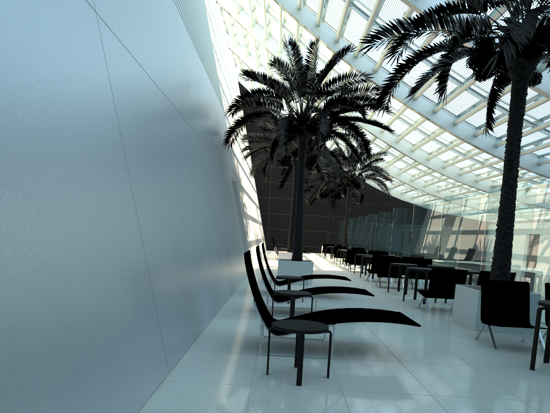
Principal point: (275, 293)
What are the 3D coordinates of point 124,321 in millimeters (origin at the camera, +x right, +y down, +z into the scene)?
(-1135, 207, 3529)

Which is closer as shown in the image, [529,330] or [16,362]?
[16,362]

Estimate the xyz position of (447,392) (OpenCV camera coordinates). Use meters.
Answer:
(1.61, 0.92, 4.37)

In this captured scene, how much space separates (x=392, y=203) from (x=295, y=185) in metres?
20.6

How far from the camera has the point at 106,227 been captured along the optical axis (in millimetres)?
3483

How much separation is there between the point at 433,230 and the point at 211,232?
899 cm

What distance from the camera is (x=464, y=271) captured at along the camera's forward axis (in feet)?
29.9

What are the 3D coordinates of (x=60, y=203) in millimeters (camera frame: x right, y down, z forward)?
(-1283, -542, 2800)

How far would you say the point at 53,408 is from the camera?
2.35m

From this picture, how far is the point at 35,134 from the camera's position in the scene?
2635 millimetres

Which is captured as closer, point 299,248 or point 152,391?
point 152,391

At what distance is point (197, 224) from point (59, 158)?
181 inches

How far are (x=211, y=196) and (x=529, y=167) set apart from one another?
50.1 feet

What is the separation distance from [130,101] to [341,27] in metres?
15.2

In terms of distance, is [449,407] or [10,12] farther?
[449,407]

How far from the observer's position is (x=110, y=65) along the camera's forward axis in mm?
4257

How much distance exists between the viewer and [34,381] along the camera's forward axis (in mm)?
2225

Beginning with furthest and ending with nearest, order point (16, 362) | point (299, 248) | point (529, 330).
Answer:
point (299, 248) → point (529, 330) → point (16, 362)

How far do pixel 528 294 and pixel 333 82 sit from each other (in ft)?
28.9

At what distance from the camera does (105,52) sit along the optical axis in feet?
13.6

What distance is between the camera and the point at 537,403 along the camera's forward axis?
13.8ft

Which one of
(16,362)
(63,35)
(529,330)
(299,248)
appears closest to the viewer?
(16,362)

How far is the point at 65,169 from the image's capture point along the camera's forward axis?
2948mm
